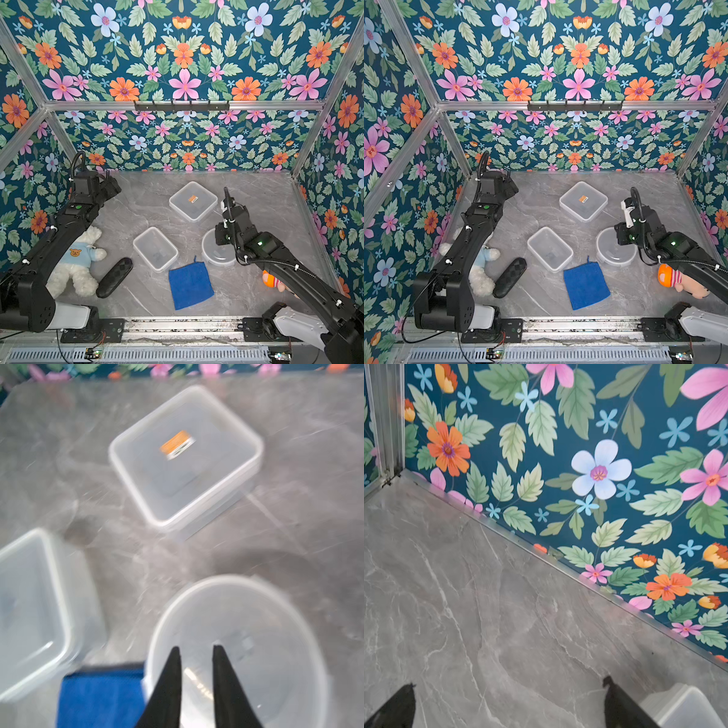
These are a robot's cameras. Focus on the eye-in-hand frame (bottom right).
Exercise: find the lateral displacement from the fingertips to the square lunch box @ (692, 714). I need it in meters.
Looks like 0.272 m right.
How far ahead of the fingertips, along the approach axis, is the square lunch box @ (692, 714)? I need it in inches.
Estimated 5.9 in.
